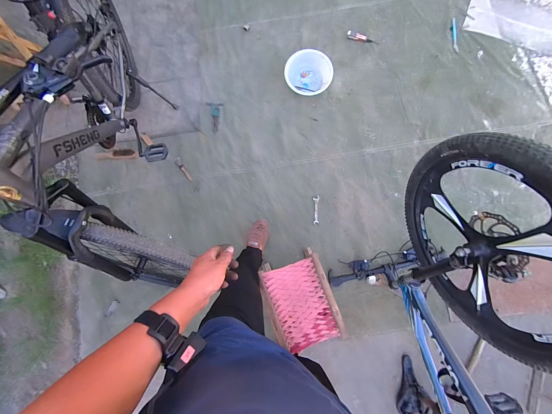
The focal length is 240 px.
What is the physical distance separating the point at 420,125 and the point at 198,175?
1.213 m

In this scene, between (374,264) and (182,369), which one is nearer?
(182,369)

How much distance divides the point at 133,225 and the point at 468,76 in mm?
1968

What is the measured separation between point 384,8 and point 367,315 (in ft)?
5.482

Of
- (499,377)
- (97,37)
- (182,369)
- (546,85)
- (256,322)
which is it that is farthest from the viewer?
(546,85)

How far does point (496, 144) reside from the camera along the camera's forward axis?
0.475m

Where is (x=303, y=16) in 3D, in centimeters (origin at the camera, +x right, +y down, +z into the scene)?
(15.6, -109.1, 138.7)

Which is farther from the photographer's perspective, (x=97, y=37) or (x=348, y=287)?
(x=348, y=287)

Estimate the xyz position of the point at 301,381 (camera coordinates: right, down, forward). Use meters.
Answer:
(0.036, 0.248, 0.344)

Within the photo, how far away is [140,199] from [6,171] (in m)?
0.843

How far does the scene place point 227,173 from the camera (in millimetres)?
1278

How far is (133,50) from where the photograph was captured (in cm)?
136.7

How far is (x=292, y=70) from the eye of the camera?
129.5 centimetres

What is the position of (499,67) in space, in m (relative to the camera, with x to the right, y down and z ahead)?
(1.231, -0.766, 1.334)

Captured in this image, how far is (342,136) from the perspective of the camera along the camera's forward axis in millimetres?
1295

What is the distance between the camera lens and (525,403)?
105.5 centimetres

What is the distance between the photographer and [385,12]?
4.526ft

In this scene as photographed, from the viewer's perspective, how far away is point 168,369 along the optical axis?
1.077ft

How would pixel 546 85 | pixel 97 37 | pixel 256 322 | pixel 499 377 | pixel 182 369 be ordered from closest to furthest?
pixel 182 369 < pixel 256 322 < pixel 97 37 < pixel 499 377 < pixel 546 85

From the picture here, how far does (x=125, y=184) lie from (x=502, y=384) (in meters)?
2.045

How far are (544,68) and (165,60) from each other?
2.110m

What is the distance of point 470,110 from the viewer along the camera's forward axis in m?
1.301

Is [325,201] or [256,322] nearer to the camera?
[256,322]
